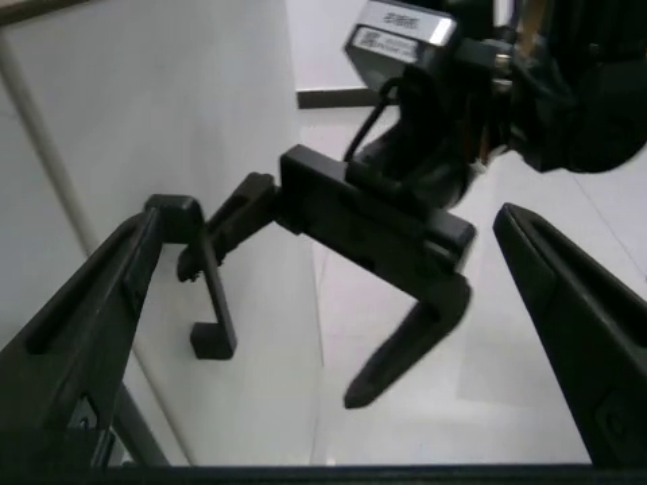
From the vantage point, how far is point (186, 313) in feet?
0.802

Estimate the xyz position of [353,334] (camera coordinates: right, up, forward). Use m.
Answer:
(0.061, -0.193, 0.923)

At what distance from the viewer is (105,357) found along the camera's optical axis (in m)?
0.089

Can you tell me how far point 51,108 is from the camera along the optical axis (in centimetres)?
14.6

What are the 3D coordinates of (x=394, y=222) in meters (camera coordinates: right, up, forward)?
(0.034, 0.010, 0.222)

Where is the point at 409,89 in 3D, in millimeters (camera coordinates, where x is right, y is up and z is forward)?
(47, 85, 249)

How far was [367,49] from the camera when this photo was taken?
0.245 m

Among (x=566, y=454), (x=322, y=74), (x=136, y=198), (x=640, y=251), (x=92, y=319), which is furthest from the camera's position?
(x=322, y=74)

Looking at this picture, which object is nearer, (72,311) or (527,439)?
(72,311)

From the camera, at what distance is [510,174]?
142.4 centimetres

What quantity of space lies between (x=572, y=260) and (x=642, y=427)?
39mm

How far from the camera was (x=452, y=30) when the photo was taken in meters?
0.235

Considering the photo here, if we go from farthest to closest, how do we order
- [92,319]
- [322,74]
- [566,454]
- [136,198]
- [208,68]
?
1. [322,74]
2. [566,454]
3. [208,68]
4. [136,198]
5. [92,319]

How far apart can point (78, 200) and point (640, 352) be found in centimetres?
17.2

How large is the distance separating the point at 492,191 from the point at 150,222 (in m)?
1.345

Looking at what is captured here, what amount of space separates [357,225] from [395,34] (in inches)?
4.18

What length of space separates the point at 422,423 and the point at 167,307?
0.684 m

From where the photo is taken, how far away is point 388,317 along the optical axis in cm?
96.4

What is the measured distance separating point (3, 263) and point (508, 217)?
0.150 m

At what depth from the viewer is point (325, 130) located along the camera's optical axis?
1649 millimetres

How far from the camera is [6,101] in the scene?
0.424ft

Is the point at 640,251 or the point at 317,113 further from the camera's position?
the point at 317,113

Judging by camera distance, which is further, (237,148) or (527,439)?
(527,439)
